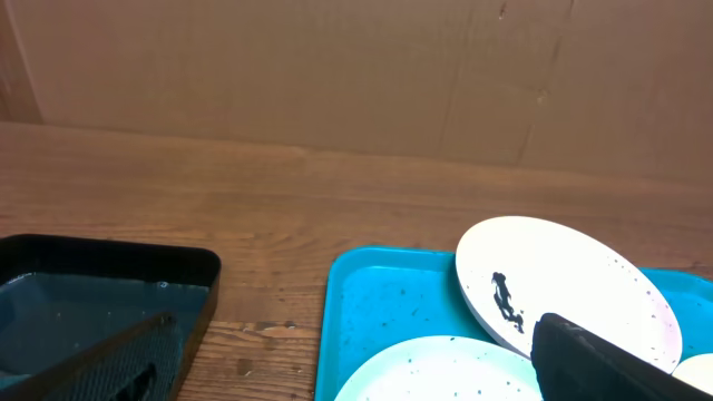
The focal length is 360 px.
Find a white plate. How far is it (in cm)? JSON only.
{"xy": [530, 263], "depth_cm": 36.7}
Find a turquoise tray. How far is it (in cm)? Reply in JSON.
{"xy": [394, 302], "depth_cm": 32.3}
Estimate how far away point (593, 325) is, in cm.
31.2
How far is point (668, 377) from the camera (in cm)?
6.2
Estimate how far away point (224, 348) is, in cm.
27.1
